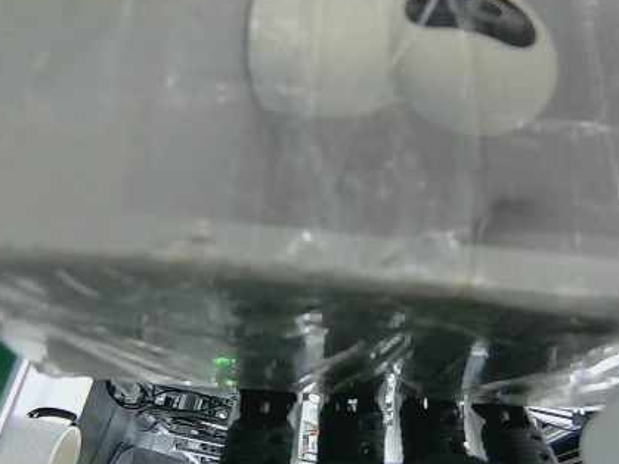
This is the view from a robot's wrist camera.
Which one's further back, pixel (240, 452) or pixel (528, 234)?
pixel (240, 452)
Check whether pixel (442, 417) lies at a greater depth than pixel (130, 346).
yes
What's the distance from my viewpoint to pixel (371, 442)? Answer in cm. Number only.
18.2
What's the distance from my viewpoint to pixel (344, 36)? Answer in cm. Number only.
12.2
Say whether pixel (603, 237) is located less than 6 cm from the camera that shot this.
no
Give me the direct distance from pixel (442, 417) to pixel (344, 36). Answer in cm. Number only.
11.5
